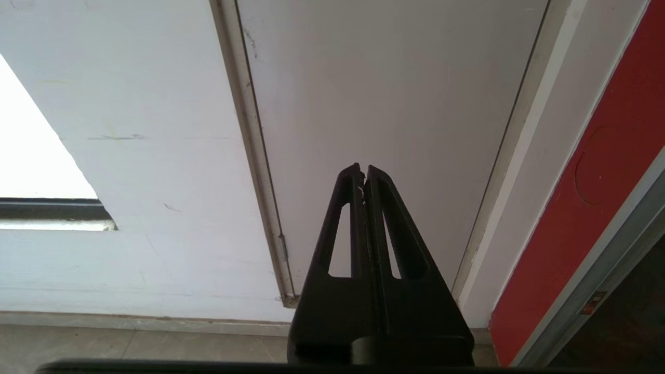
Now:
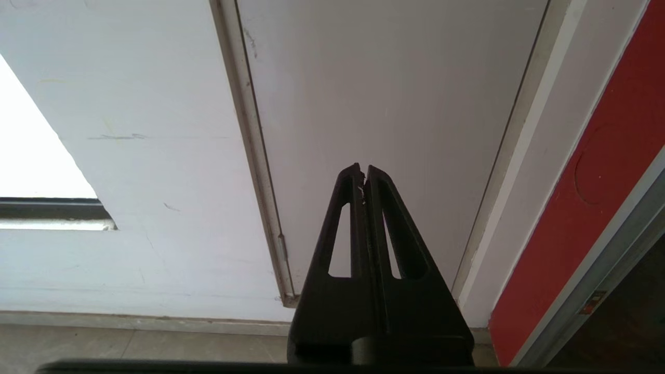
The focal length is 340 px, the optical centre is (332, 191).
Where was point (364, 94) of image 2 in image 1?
[364, 94]
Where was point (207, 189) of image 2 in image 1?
[207, 190]
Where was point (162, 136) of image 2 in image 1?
[163, 137]
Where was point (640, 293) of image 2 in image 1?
[640, 293]
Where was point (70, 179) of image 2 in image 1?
[71, 180]
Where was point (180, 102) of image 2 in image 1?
[180, 103]
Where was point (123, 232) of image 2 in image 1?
[123, 233]
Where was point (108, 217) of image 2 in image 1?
[108, 217]
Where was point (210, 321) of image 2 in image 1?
[210, 321]
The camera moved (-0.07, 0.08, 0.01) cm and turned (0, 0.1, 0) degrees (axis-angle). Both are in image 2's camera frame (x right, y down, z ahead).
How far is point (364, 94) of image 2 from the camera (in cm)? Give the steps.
Same point in image 1: (364, 94)
Lens distortion: small
Corrected for the turn = (364, 94) rotated by (0, -0.1, 0) degrees = (363, 94)
Shift in x = 363 - 364 = -1 px, too small to triangulate
Depth ~ 64.0 cm
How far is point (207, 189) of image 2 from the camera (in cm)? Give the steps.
Same point in image 1: (207, 190)
Lens distortion: small
Corrected for the turn = (207, 190) rotated by (0, -0.1, 0) degrees = (206, 190)
Shift in x = 206 - 207 = -1 px, too small to triangulate
Depth ~ 77.2 cm
